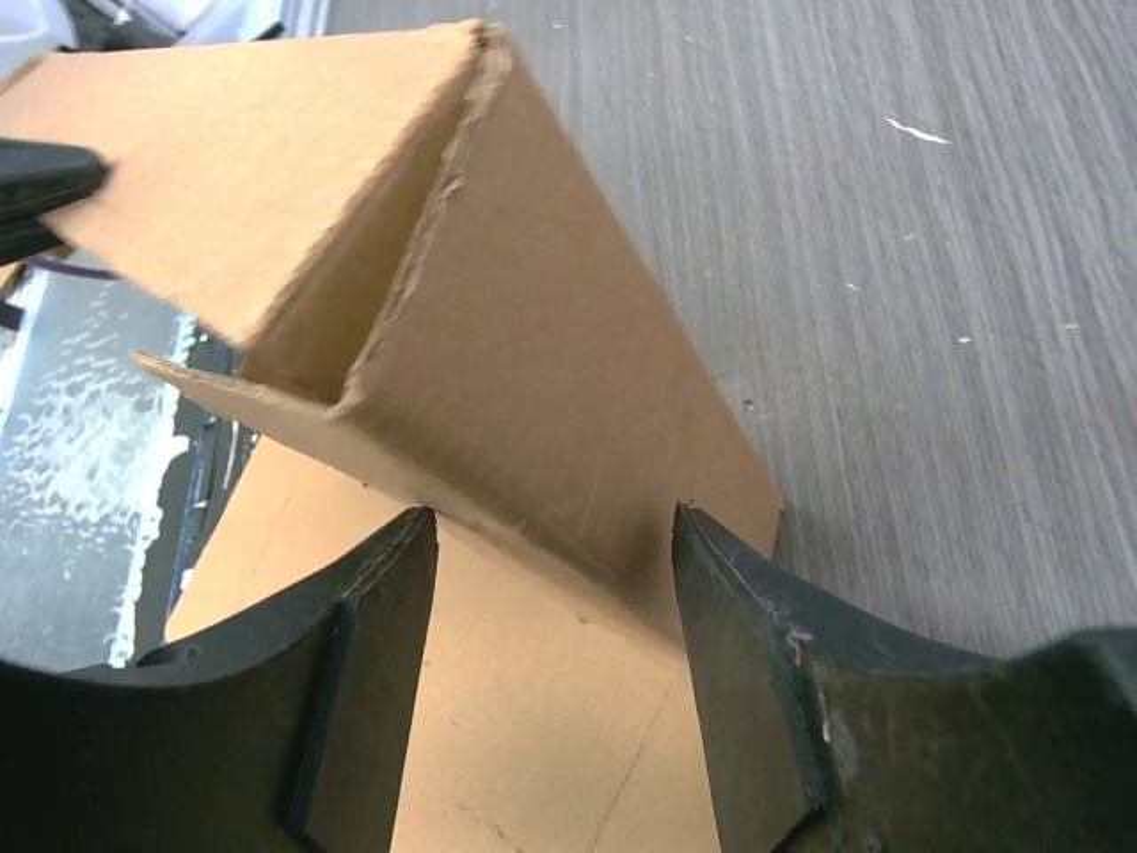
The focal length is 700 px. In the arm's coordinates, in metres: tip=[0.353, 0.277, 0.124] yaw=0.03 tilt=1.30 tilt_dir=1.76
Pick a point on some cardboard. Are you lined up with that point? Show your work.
Cardboard: at (445, 365)
Where the gripper would land if it went straight down: (718, 591)
Error right in the picture: about 0.018 m, after correcting for the viewing angle (in raw pixels, the point is left of the landing spot)
Error up in the picture: about 0.006 m
Picture right, in the arm's axes = (cos(yaw), sin(yaw)) = (cos(0.03), sin(0.03)) = (1.000, 0.030)
Picture up, in the arm's axes = (-sin(yaw), cos(yaw)) = (-0.030, 1.000)
Move = error right * picture right + error up * picture up = 0.018 * (1.000, 0.030) + 0.006 * (-0.030, 1.000) = (0.018, 0.007) m
New position = tip + move = (0.353, 0.277) + (0.018, 0.007) = (0.371, 0.284) m
Length of the move = sqrt(0.018^2 + 0.007^2) = 0.019 m
Lined up (within 0.02 m)? 0.019 < 0.02, so yes
